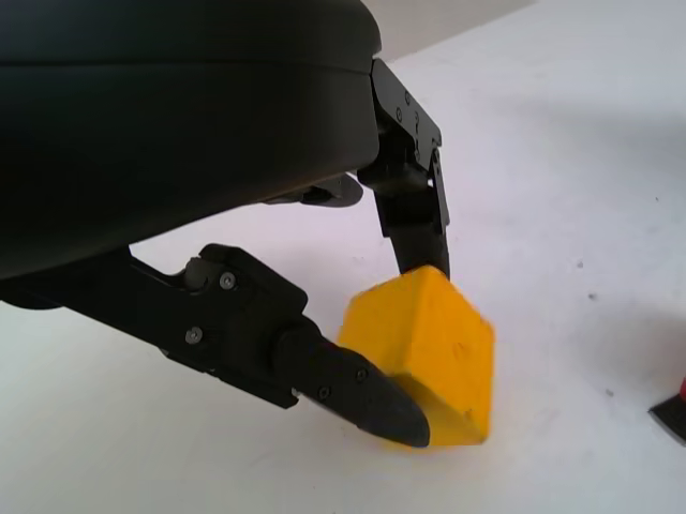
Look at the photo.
Camera-to-spot at (196, 379) range?
A. 26.4 centimetres B. 58.2 centimetres
A
When you look at this photo, can you tell me which of the two, the spot at (617, 331) or the spot at (150, 411), is positioned farther away from the camera that took it?
A. the spot at (150, 411) B. the spot at (617, 331)
A
How far is the spot at (61, 453) away from the spot at (139, 362)?
A. 11.0 centimetres B. 4.1 centimetres C. 18.0 centimetres D. 6.7 centimetres
D
Not the pixel distance, the real one: how far is the spot at (617, 331) from the spot at (670, 123)?
A. 22.2 centimetres B. 10.7 centimetres
A
Identify the one closer to the camera: the spot at (490, 161) or the spot at (61, 453).
A. the spot at (61, 453) B. the spot at (490, 161)
A
What's the depth of the spot at (139, 362) in this frame?
A. 29.1 centimetres B. 47.3 centimetres C. 76.9 centimetres D. 17.9 centimetres
A
